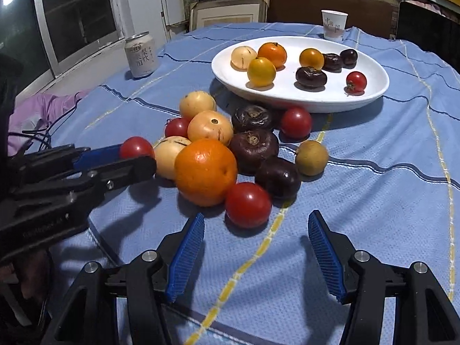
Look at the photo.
- Would the lens need a longer focus distance for the larger dark fruit at (x=277, y=175) than for the small dark fruit at (x=333, y=61)?
= no
- Suppose a depth sensor read the larger dark fruit at (x=277, y=175) as exactly as far away as the small dark fruit at (x=333, y=61), and the reading for the small dark fruit at (x=333, y=61) was accurate. Was the reading for the larger dark fruit at (x=277, y=175) too high or too low?
= too high
- If someone looked at this image through the back of the sheet, on which side of the small dark fruit at (x=333, y=61) would they see the red tomato at (x=247, y=202), left or right?
= right
- If paper is unrolled rightward across the image from beyond both, which of the small dark fruit at (x=333, y=61) or the red tomato at (x=247, y=202) vanishes under it first?
= the red tomato
